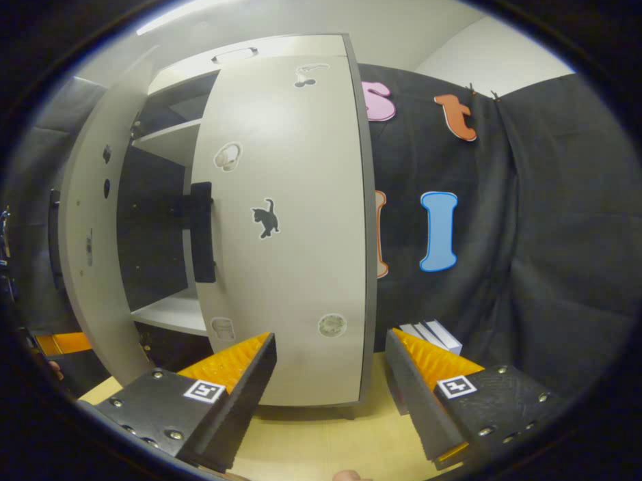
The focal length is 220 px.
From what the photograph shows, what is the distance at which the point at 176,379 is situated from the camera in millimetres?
62

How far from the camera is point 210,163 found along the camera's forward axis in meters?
0.292

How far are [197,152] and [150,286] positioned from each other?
1.383 ft

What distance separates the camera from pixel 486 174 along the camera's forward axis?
65.5 cm

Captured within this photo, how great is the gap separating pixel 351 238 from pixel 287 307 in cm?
15.0

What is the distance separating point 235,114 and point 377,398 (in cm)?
81.5

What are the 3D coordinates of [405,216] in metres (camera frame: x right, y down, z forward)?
(0.276, -0.089, 0.679)

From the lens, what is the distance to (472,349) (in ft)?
2.396

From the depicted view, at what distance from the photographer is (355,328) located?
319 millimetres

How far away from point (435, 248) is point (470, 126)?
2.033ft

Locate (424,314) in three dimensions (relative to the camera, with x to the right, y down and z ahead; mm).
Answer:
(391, 319, 723)

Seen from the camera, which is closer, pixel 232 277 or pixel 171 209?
pixel 232 277

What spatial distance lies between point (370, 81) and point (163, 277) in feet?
3.358

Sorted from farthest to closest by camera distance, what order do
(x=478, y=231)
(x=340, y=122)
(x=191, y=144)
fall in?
(x=478, y=231), (x=191, y=144), (x=340, y=122)

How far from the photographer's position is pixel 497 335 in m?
0.691

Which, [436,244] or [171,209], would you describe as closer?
[171,209]

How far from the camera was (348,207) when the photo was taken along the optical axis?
1.003 ft

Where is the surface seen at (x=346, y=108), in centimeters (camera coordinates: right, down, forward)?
(4.0, -24.5, 29.6)

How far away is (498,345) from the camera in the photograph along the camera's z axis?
672mm

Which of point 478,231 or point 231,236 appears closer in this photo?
point 231,236

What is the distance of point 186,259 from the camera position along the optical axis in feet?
2.059

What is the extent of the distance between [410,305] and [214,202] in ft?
2.379

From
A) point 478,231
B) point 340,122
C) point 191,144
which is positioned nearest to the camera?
point 340,122
